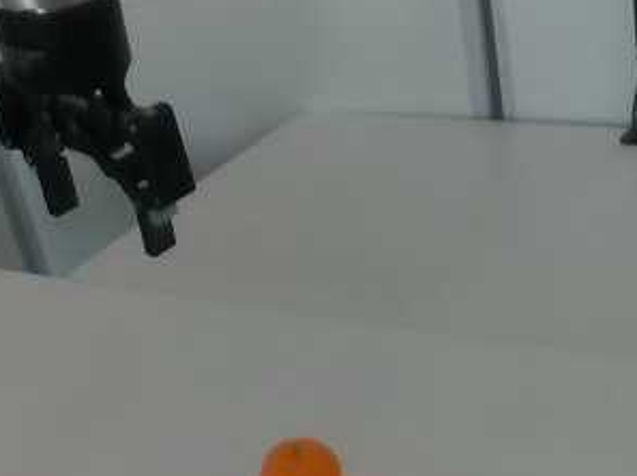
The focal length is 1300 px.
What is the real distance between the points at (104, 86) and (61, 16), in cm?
4.6
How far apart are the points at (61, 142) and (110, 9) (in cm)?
10.5
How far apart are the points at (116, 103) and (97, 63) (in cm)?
3.0
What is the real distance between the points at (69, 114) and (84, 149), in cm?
2.3
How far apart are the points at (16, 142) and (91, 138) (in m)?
0.09
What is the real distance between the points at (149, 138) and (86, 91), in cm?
4.5
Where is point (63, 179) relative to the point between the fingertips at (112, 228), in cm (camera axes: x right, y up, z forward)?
-3.5, 3.4, 0.7
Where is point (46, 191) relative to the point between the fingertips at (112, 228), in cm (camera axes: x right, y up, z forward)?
-4.5, 2.5, 0.1
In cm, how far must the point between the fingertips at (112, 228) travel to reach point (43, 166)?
6.0
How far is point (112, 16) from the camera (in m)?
0.77
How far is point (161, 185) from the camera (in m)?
0.79
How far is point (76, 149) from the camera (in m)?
0.82
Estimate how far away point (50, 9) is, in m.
0.74
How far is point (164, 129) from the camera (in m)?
0.79
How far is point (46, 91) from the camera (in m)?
0.77
